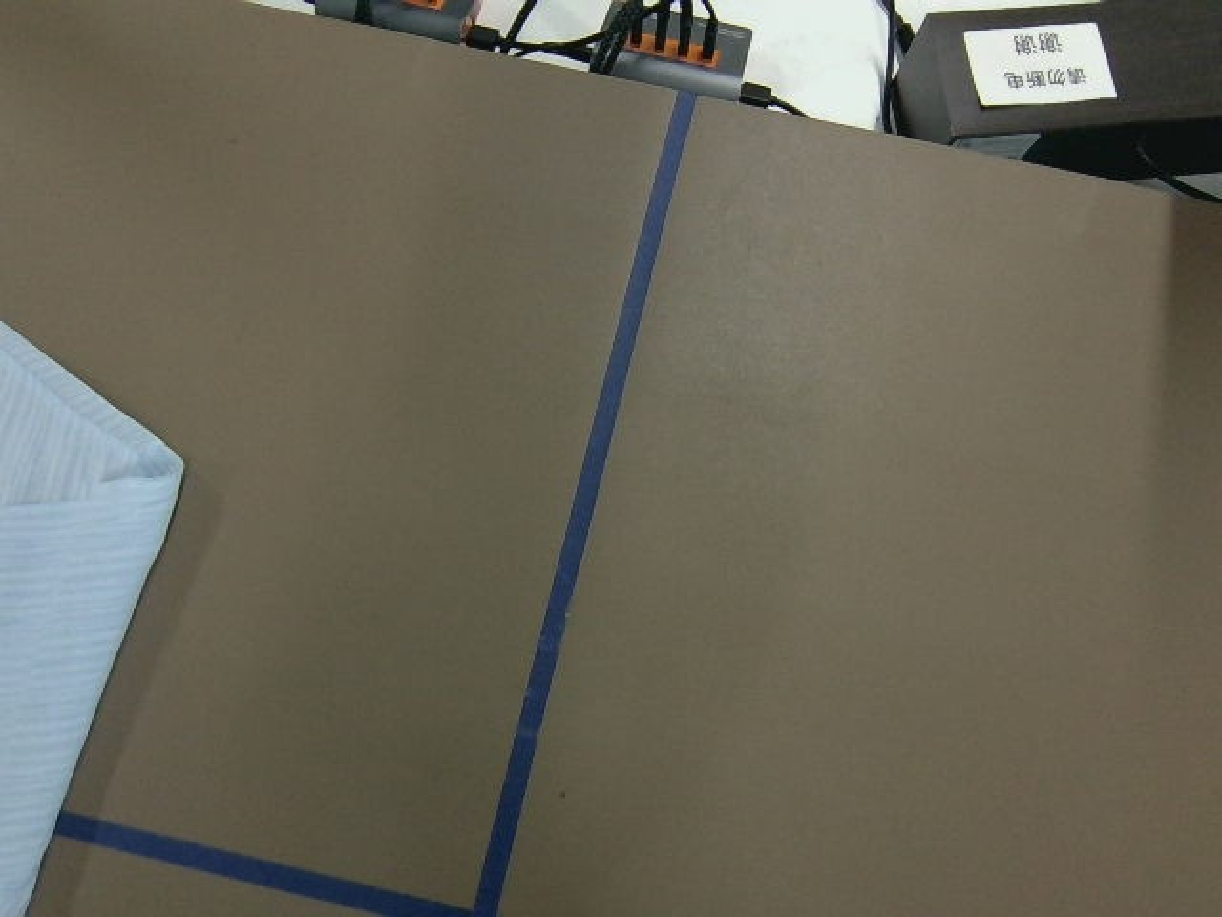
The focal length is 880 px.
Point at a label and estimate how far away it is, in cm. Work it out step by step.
Position in the image: (1037, 65)
Opposite edges: (973, 71), (1106, 59)
Size in the image = sqrt((1106 - 973)^2 + (71 - 59)^2) = 134 px
Real size: about 7.8 cm
Depth = focal length * real size / size in the image = 880 * 7.8 / 134 = 51.2 cm
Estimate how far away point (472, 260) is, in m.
0.430
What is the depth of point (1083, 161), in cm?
51.8
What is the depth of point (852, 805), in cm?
37.7
